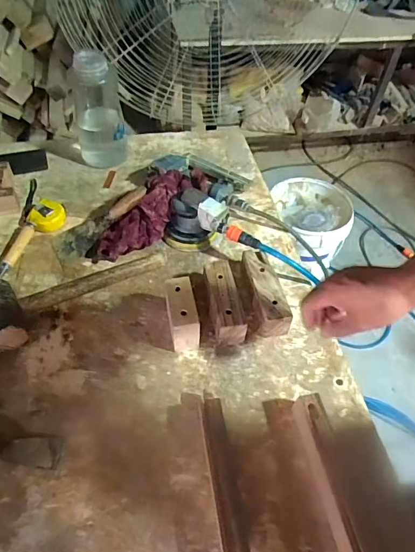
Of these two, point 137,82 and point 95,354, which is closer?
point 95,354

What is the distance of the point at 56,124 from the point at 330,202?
3.537 ft

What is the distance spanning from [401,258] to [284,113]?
0.862 metres

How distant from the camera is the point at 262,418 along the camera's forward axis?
1.903ft

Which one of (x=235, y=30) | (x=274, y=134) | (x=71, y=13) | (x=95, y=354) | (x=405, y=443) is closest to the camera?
(x=95, y=354)

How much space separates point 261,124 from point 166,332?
5.117ft

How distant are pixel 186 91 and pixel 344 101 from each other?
80.4 cm

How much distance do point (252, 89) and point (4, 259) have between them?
172.1cm

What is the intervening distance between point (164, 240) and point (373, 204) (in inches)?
57.99

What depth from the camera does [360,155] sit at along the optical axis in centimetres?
213.3

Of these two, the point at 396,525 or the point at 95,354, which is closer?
the point at 396,525

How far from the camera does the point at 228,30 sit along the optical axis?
5.365 feet

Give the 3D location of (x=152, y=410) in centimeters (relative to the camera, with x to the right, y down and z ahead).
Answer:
(-7.8, 19.2, 58.0)

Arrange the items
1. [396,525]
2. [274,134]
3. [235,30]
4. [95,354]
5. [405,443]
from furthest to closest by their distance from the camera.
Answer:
[274,134] → [235,30] → [405,443] → [95,354] → [396,525]

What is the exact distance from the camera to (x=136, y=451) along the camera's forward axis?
21.59 inches

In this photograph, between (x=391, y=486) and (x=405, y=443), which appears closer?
(x=391, y=486)

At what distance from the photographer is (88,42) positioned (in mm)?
1085

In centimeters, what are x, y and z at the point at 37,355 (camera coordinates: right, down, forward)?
(-26.4, 12.5, 63.4)

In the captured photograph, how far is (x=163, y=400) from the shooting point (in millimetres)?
591

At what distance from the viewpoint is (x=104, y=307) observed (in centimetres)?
70.1

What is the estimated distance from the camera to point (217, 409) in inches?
21.25

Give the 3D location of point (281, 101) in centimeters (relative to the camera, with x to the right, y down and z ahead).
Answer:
(34.6, -82.4, 191.9)

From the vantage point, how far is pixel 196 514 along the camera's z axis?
1.660 ft
